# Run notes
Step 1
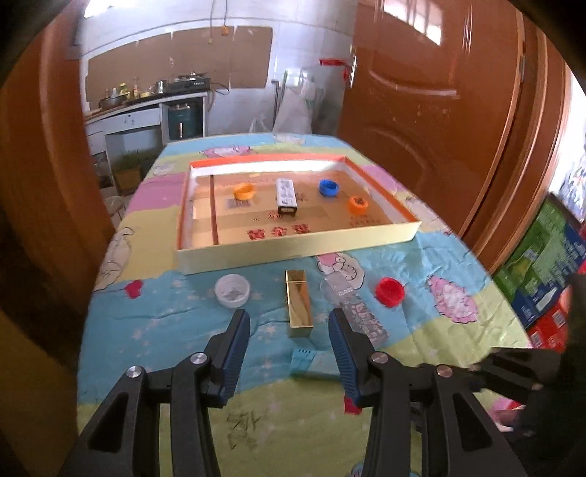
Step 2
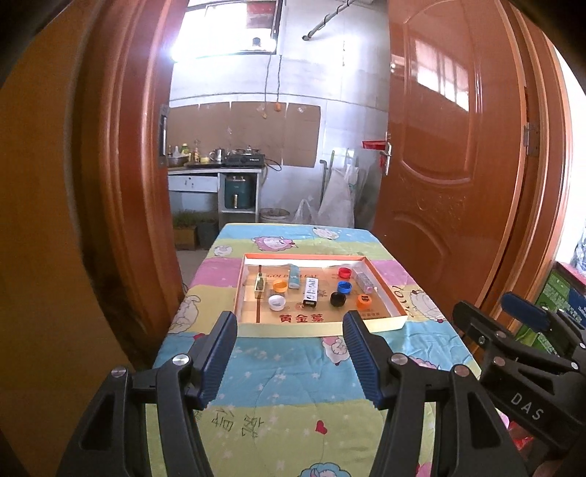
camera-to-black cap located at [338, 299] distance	413 mm
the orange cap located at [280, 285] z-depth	445 mm
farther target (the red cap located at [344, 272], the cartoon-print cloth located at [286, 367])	The red cap
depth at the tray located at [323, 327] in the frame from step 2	334 mm
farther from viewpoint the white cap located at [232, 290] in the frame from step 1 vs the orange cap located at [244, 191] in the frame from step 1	The orange cap
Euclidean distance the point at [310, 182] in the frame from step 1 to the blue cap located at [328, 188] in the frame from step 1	38 mm
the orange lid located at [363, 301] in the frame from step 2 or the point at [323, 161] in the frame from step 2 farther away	The point at [323, 161] in the frame from step 2
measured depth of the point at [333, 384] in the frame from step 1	149 mm
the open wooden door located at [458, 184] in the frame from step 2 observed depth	588 mm
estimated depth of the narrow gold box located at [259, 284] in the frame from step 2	428 mm
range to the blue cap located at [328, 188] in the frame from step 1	344 mm
